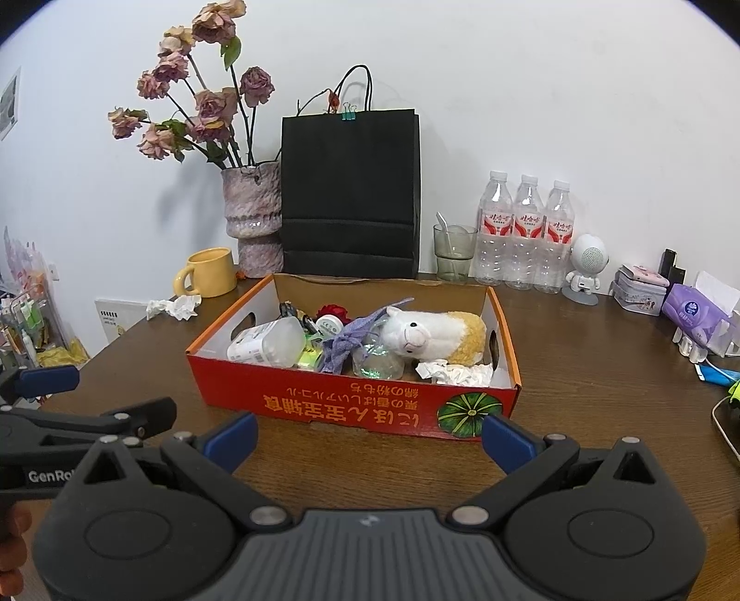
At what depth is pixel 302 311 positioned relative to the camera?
0.52 meters

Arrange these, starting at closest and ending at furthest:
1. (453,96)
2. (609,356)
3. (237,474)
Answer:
(237,474) → (609,356) → (453,96)

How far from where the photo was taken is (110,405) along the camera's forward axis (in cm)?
34.9

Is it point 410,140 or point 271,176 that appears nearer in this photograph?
point 410,140

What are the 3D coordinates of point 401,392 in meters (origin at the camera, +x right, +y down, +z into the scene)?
(0.025, 0.051, 0.292)

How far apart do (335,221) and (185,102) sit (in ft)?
1.82

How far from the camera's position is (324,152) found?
0.55m

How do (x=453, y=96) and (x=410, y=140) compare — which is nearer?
(x=410, y=140)

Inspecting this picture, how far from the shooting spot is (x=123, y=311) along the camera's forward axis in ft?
3.39

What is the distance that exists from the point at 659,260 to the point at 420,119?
2.004ft

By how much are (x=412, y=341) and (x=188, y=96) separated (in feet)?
2.72

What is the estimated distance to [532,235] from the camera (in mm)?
582

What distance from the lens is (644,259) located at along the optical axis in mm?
578

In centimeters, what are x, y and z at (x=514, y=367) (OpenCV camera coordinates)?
(13.0, 3.2, 29.7)

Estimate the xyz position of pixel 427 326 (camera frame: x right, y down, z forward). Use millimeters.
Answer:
(55, -6, 346)

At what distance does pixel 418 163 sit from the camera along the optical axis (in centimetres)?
54.8

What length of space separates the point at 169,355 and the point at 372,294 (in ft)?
1.05

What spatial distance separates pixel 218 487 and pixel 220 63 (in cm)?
89.5

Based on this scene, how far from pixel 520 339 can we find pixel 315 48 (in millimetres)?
692

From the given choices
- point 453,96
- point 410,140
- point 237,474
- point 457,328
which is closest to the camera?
point 237,474

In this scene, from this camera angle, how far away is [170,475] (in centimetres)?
7.1

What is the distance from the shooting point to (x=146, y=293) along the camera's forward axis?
0.96m

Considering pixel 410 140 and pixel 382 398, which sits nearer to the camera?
pixel 382 398
